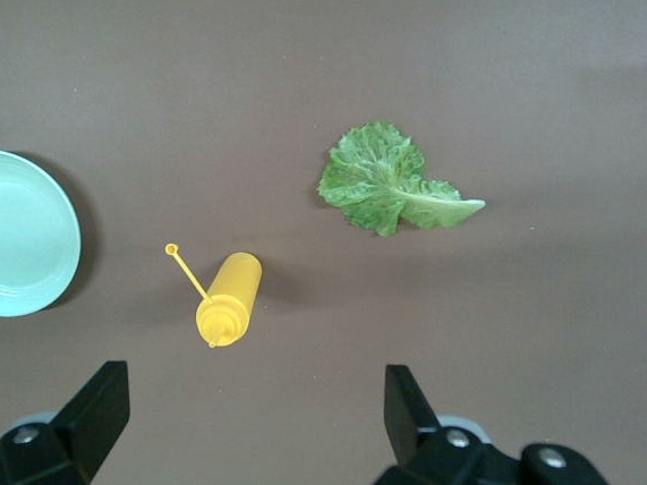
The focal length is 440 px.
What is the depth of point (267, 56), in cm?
47.9
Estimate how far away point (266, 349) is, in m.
0.548
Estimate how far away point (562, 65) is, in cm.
47.1
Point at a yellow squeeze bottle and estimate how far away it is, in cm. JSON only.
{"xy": [227, 304], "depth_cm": 38.4}
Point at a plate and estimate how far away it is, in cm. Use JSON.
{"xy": [0, 221], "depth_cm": 51.9}
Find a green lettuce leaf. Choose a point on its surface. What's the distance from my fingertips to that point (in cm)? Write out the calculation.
Where the fingertips would meet: at (260, 374), depth ≈ 16.4 cm
Green lettuce leaf: at (373, 179), depth ≈ 48.4 cm
Ahead = object depth - fingertip depth = 48.4 - 16.4 = 32.0 cm
Right of the fingertips ≈ 10.3 cm
Down from the fingertips ≈ -9.9 cm
Straight-line distance = √(ahead² + right² + down²) = √(32.0² + 10.3² + (-9.9)²) = 35.0 cm
